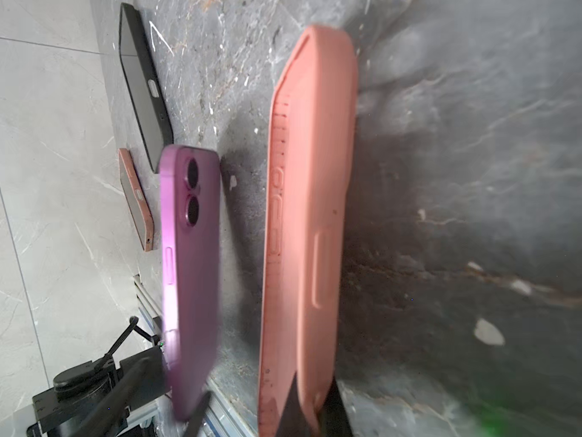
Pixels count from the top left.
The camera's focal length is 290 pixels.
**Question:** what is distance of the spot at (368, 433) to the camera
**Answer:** 126 millimeters.

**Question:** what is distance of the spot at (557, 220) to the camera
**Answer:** 62 millimeters.

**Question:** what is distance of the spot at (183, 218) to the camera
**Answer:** 156 millimeters.

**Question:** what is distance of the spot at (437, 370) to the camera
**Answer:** 93 millimeters.

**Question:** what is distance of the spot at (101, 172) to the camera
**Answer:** 637 millimeters.

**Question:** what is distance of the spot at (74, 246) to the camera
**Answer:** 623 millimeters.

